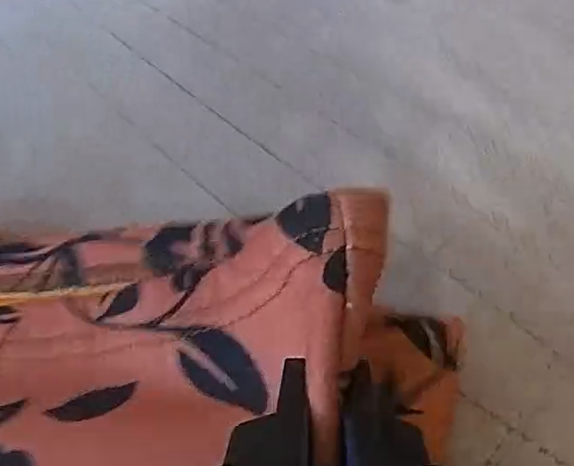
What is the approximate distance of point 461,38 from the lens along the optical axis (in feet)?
1.093

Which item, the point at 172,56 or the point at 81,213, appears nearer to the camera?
the point at 81,213

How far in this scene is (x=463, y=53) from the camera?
1.062 feet

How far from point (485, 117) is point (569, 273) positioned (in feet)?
0.344

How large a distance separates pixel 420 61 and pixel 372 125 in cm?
6.7

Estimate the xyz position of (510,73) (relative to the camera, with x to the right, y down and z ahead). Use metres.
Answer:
(0.136, -0.097, 0.307)

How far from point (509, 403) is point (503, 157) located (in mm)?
131

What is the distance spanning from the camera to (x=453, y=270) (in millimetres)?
234

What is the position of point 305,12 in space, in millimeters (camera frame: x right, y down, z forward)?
(12, -157, 370)

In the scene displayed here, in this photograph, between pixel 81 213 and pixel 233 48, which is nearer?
pixel 81 213

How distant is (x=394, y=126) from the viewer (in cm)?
29.1

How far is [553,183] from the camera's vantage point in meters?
0.255

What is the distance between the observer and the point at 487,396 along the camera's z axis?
19.8cm

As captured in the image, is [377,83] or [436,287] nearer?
[436,287]

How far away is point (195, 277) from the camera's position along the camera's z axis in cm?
19.5

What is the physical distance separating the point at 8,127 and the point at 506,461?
1.126 ft

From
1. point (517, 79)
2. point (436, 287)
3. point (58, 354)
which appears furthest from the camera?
point (517, 79)

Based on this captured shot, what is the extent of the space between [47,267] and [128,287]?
0.041m

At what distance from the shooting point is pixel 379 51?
0.333 m

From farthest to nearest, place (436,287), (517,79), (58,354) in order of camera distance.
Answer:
(517,79) → (436,287) → (58,354)

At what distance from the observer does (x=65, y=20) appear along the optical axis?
0.411 meters

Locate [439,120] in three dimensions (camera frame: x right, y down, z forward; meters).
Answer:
(0.083, -0.061, 0.290)

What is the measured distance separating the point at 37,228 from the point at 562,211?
26.9 cm
